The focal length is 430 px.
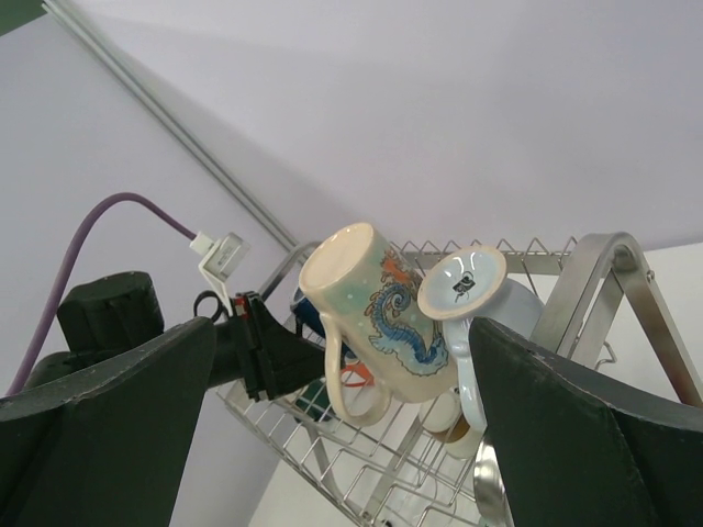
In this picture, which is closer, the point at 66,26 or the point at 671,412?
the point at 671,412

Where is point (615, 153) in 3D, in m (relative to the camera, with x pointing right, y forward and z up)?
(0.392, 0.632, 0.169)

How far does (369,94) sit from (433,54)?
0.130 m

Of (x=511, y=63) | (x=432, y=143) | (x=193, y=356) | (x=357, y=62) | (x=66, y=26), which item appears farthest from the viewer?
(x=66, y=26)

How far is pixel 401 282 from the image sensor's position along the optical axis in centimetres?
32.1

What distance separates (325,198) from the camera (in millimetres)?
957

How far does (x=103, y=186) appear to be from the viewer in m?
0.837

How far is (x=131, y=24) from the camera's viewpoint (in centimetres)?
80.1

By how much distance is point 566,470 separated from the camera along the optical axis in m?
0.084

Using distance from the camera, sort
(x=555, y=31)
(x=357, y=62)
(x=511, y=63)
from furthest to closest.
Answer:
(x=357, y=62), (x=511, y=63), (x=555, y=31)

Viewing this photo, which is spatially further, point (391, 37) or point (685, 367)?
point (391, 37)

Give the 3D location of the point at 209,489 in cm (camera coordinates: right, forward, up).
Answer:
(-29.7, 89.0, -46.4)

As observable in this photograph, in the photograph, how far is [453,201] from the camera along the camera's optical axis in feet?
2.700

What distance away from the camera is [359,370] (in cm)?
84.2

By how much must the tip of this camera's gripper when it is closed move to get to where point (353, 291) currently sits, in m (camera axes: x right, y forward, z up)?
(0.005, 0.157, 0.003)

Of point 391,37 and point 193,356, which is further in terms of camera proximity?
point 391,37

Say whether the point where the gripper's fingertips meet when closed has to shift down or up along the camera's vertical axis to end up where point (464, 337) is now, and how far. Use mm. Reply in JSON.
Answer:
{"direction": "down", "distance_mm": 24}

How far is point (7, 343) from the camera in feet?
2.286

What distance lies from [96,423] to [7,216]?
84.5cm

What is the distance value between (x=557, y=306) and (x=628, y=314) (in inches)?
20.76

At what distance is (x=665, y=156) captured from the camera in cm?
60.8

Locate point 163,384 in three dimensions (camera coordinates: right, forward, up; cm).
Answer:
(-4.7, 10.8, -3.0)

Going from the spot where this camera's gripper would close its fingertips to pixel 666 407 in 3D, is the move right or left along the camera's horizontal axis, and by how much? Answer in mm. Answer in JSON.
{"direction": "right", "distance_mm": 59}

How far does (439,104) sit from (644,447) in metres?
0.691

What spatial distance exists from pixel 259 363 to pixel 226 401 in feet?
0.454

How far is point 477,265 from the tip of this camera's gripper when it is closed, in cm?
16.6

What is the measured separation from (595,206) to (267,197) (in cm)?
69.3
